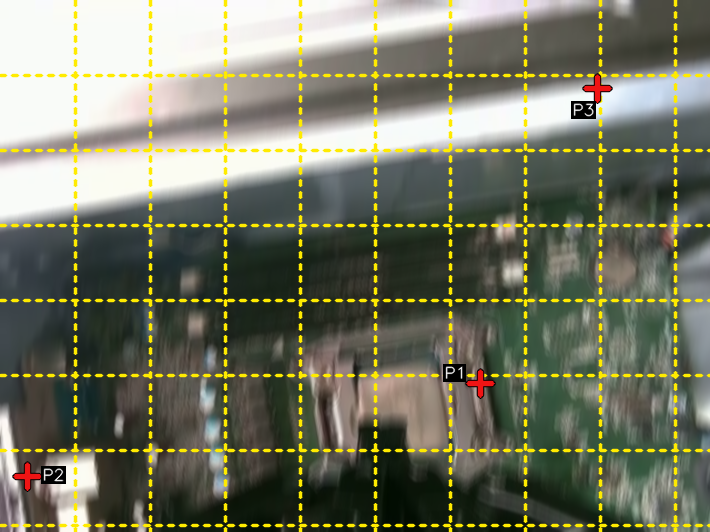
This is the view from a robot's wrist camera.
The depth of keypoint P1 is 21.0 centimeters.
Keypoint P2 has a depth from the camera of 18.4 centimeters.
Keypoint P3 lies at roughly 7.0 centimeters from the camera.
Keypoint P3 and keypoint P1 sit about 16.4 centimeters from each other.
